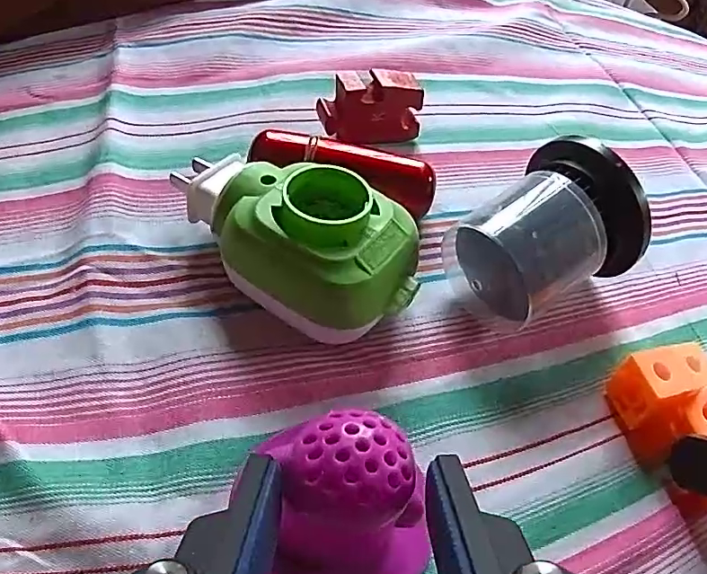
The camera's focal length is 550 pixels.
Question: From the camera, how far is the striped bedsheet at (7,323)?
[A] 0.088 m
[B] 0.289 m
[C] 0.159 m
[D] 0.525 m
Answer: C

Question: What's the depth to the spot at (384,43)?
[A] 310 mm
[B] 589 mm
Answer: A

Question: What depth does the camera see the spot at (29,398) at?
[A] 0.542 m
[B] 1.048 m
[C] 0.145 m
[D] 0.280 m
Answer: C

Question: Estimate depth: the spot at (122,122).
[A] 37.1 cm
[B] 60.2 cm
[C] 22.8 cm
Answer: C

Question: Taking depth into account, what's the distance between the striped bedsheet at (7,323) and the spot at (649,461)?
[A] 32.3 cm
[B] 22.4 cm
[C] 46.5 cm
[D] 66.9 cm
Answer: B

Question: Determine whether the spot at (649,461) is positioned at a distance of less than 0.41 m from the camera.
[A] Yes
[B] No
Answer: A

